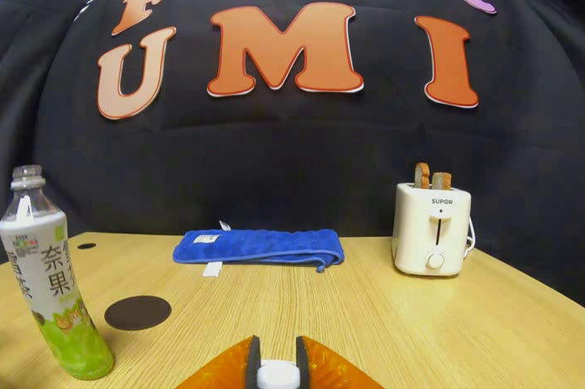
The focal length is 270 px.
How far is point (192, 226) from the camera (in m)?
0.71
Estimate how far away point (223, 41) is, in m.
0.52
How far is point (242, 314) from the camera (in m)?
0.32
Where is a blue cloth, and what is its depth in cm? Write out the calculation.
Pixel: (236, 246)
Edges: (174, 251), (343, 251)
Span in pixels = 343 - 174 = 169 px
Actual span ≈ 35.4 cm
Distance from the camera = focal length * actual span / span in pixels = 270 * 35.4 / 169 = 56.6 cm
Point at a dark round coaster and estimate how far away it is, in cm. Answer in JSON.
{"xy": [141, 312], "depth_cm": 30.3}
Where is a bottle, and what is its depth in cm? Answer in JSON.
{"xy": [52, 279], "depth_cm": 12.0}
